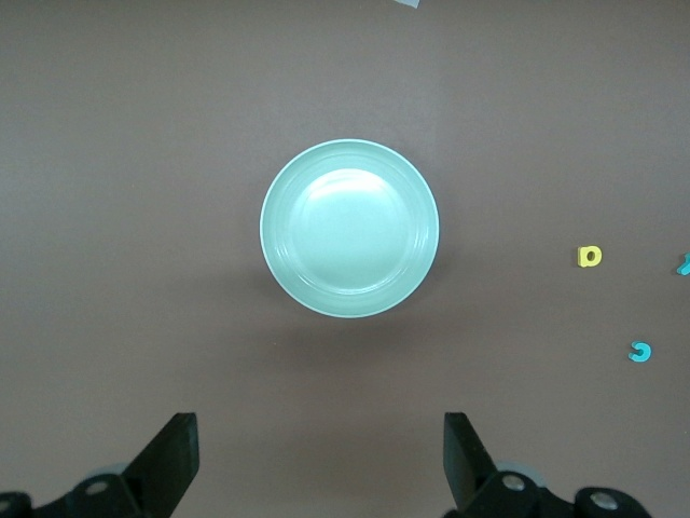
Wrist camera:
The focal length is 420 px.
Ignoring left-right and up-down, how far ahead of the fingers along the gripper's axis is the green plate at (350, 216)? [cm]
32.4

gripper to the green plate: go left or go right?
right

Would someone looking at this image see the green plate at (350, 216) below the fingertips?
no

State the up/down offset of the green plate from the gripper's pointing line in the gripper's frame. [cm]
8.8 up

